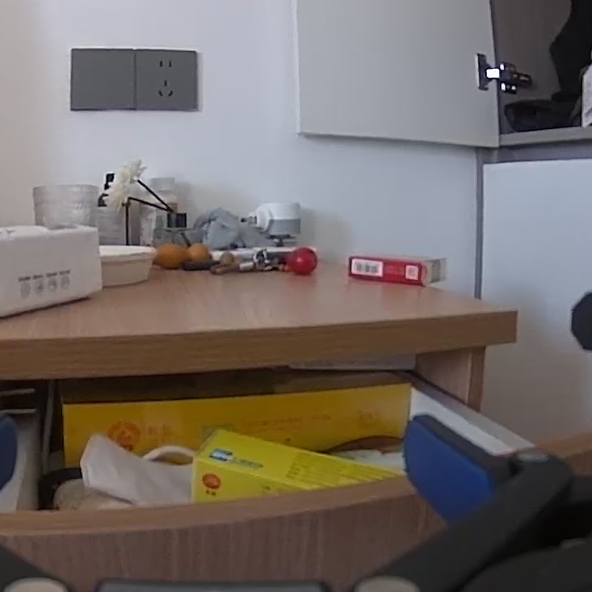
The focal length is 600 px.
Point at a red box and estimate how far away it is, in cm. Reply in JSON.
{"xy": [375, 269], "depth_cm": 56.3}
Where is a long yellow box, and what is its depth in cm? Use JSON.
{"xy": [326, 418], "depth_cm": 43.9}
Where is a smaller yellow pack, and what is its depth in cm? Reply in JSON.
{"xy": [237, 466], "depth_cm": 32.7}
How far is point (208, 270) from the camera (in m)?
0.660
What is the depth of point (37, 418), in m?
0.398
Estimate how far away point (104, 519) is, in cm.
18.8
